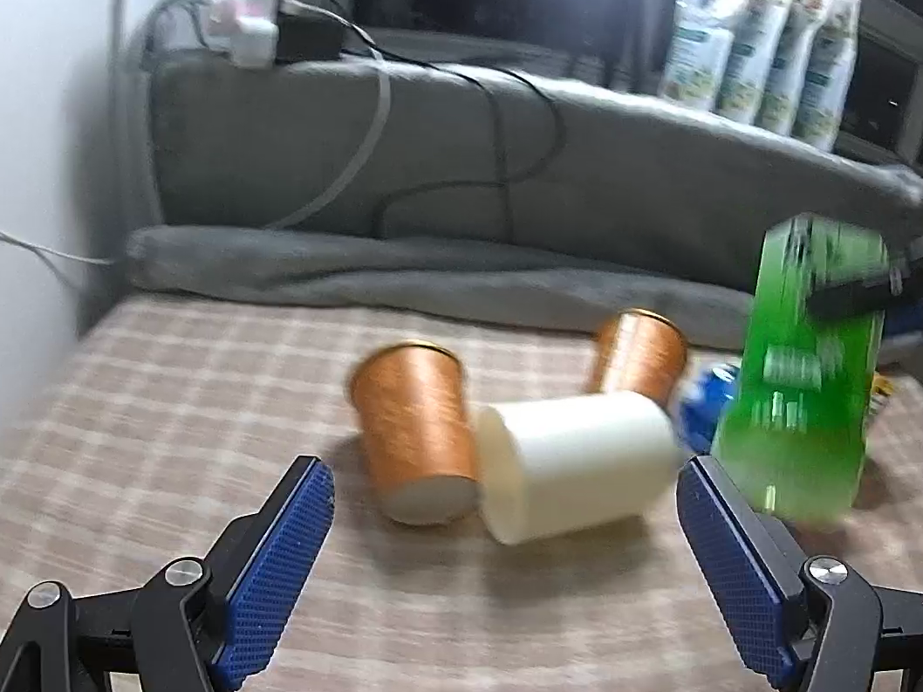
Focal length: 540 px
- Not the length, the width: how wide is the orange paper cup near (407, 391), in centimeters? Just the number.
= 5.7
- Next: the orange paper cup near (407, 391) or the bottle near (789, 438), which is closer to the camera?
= bottle
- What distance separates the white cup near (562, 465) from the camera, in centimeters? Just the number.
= 24.7
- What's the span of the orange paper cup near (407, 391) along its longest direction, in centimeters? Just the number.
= 10.0
